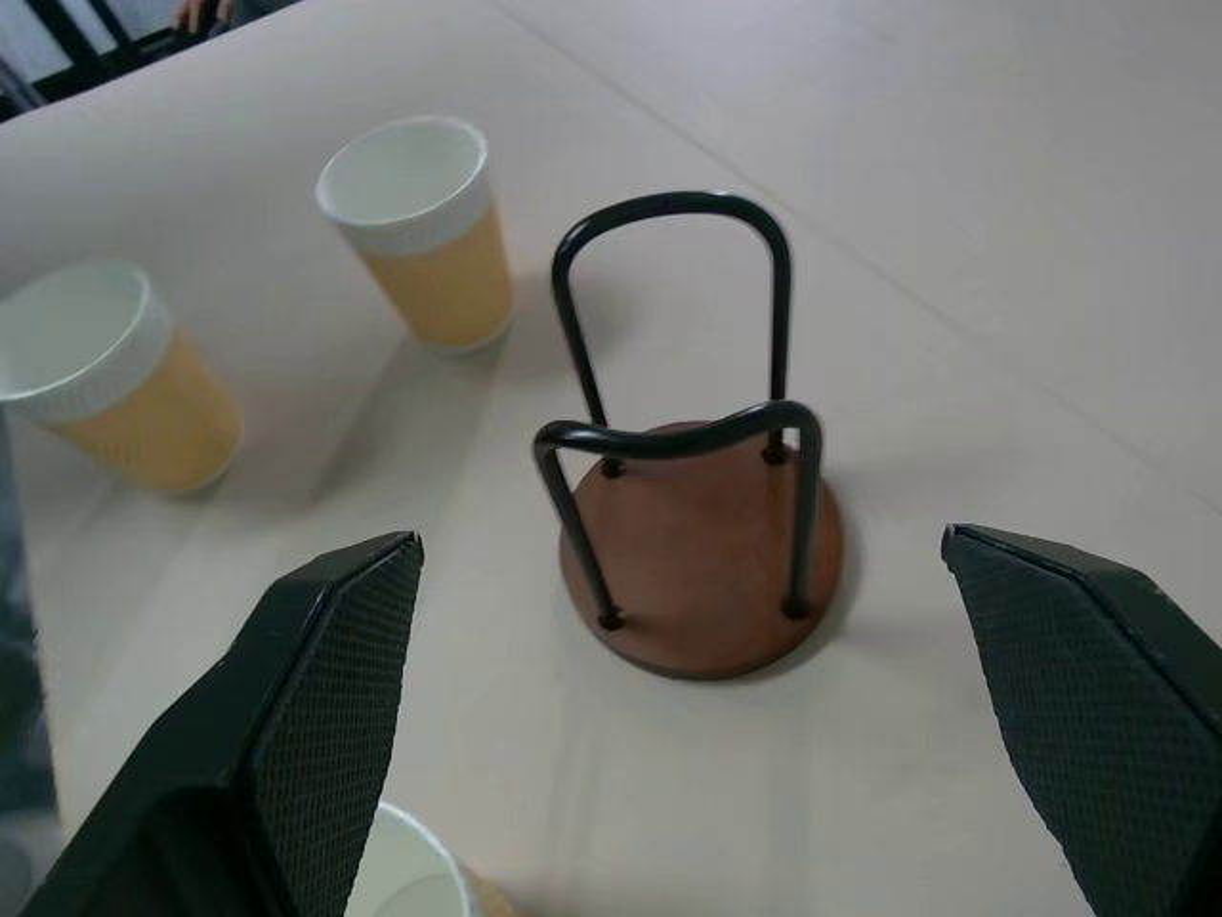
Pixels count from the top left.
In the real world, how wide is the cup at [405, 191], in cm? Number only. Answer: 6.1
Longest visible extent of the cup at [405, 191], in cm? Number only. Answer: 9.9
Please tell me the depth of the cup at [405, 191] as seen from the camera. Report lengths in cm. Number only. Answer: 33.5
